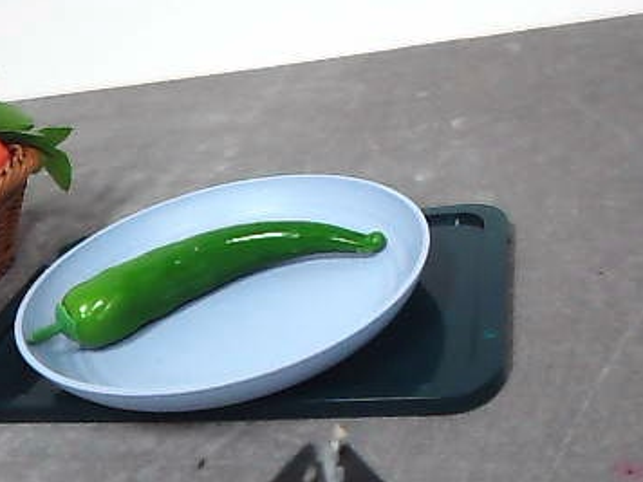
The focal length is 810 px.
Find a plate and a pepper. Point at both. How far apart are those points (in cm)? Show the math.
Plate: pixel (277, 327), depth ≈ 38.1 cm
Pepper: pixel (100, 311), depth ≈ 37.7 cm
Offset across the image ≈ 8.2 cm
Depth offset = 38.1 - 37.7 = 0.4 cm
Distance = √(offset across the image² + depth offset²) = √(8.2² + 0.4²) = 8.2 cm
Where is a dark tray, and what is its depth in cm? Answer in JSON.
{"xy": [441, 360], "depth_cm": 34.0}
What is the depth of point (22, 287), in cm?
46.6
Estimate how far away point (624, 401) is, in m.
0.305
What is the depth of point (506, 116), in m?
0.549
